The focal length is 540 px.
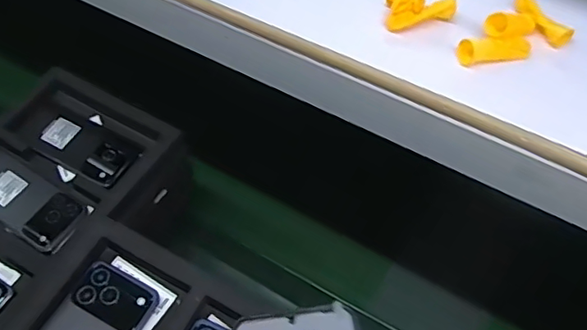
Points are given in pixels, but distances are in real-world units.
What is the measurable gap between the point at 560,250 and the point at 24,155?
76.9 centimetres

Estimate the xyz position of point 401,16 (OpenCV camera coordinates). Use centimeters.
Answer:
(8.9, -12.4, 48.8)

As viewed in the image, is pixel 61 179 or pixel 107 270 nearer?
pixel 107 270

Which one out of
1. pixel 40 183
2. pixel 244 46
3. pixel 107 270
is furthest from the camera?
pixel 244 46

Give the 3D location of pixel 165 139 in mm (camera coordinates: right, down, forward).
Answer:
(-164, -32, 681)

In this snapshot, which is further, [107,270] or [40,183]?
[40,183]

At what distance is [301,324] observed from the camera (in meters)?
0.328

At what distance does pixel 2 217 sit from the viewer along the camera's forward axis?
2.015 feet

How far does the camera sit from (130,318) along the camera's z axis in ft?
1.516

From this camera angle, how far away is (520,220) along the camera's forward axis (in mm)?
871

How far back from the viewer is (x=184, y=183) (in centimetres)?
78.4

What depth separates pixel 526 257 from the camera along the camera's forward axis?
0.863 metres

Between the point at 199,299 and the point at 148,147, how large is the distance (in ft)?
0.912

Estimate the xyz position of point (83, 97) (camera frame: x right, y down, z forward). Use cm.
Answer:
(-30.6, -9.8, 76.9)

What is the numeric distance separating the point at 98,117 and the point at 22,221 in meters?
0.178

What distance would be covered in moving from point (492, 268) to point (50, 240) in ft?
2.165

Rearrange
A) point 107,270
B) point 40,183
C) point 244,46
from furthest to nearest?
point 244,46, point 40,183, point 107,270

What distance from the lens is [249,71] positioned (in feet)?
2.681

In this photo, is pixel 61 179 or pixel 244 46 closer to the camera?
pixel 61 179

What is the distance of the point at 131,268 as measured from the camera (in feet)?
1.666

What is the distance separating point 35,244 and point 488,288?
67.3 cm

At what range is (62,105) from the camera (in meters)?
0.745

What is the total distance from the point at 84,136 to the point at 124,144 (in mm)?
58
